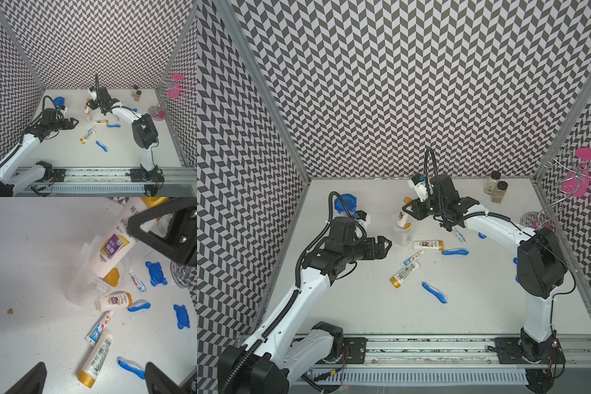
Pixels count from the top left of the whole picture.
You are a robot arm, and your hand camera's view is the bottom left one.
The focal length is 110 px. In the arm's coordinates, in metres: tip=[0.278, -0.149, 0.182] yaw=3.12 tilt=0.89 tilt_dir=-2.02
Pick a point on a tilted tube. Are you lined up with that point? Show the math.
Tilted tube: pixel (112, 247)
Spot straight below the gripper: (54, 350)
Gap right in the image ~ 0.033 m
Gap up in the image ~ 0.132 m
Image right, in the arm's axes = (cos(yaw), sin(yaw)) = (cos(3.12), sin(3.12)) = (-1.000, 0.022)
Image up, in the arm's axes = (-sin(yaw), cos(yaw)) = (-0.022, -1.000)
Move = gap right * image right + gap up * image up = 0.033 * (-1.000, 0.022) + 0.132 * (-0.022, -1.000) = (-0.036, -0.131) m
New position = tip + move = (0.278, -0.149) + (-0.036, -0.131) = (0.242, -0.280) m
Distance to move = sqrt((-0.036)**2 + (-0.131)**2) = 0.136 m
Lined up (within 0.02 m)? 0.136 >= 0.02, so no
